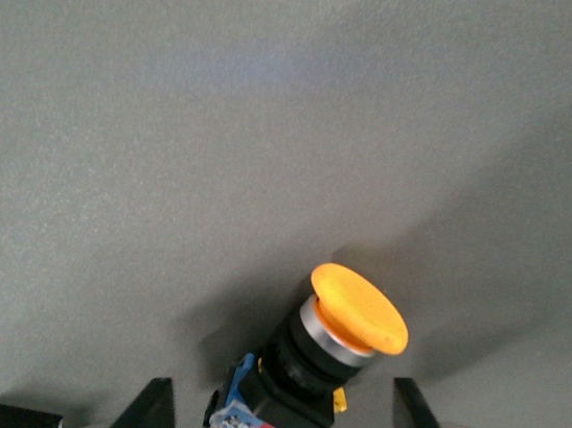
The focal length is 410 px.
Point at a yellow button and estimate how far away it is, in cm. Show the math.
Position in the image: (356, 312)
Opposite edges: (313, 272), (401, 352)
Size in pixels = √((401 - 313)² + (352 - 272)²) = 119 px
Actual size ≈ 3.7 cm
Distance = focal length × actual size / size in pixels = 410 × 3.7 / 119 = 12.7 cm
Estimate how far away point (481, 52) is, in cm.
12.8
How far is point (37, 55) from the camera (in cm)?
12.6
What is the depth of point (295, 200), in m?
0.141
